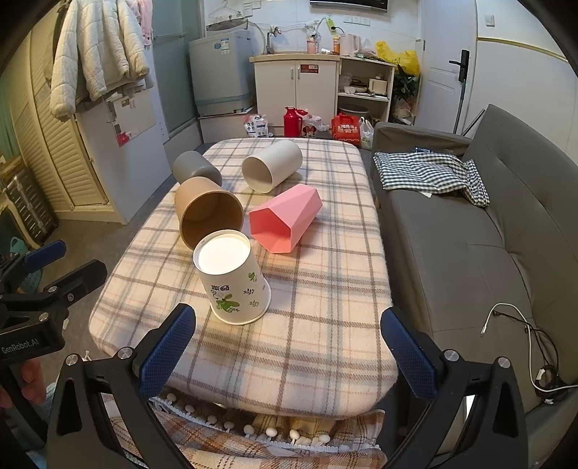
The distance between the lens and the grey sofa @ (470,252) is 52 cm.
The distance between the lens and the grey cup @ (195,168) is 33 cm.
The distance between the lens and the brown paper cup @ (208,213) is 32 cm.
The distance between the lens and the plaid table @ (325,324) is 22 cm.
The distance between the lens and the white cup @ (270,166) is 34 cm.
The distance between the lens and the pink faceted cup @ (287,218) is 25 cm.
